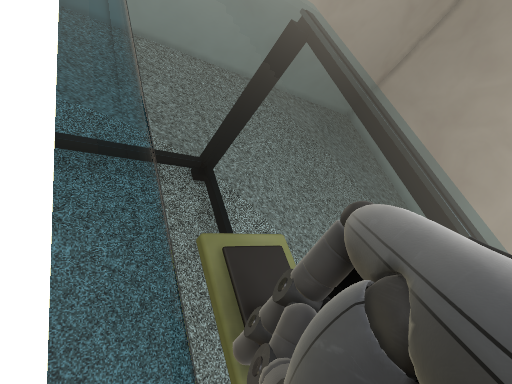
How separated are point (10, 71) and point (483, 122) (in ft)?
9.35

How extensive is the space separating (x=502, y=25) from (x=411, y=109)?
788 mm

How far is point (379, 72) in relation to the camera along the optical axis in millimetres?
2923

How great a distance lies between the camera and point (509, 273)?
2.58 inches

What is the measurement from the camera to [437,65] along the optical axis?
263.4 cm

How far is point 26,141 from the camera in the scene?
11.1 cm

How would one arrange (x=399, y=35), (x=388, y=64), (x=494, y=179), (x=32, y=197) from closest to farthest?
(x=32, y=197), (x=494, y=179), (x=399, y=35), (x=388, y=64)

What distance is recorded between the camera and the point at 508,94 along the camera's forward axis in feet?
7.35

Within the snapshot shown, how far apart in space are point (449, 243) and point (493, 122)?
2.79 meters

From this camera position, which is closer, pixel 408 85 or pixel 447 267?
pixel 447 267

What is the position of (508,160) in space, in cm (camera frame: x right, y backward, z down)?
(171.1, -220.8, -21.3)

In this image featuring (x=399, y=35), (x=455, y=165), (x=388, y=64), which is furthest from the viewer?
(x=388, y=64)

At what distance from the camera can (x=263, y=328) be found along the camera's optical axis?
0.496ft

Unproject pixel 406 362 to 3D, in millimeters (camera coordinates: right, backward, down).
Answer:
(34, -73, 38)

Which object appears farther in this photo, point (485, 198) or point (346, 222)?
point (485, 198)

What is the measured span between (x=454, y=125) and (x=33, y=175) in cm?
291.4

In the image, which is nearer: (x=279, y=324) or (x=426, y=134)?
(x=279, y=324)

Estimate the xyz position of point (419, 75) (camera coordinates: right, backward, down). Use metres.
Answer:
(1.376, -2.743, -0.980)

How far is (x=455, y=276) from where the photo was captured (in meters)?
0.07

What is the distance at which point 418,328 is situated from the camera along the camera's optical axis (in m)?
0.07

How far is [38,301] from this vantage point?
0.09 m

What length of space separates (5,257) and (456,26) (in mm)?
3230

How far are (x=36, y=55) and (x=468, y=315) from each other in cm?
17.3
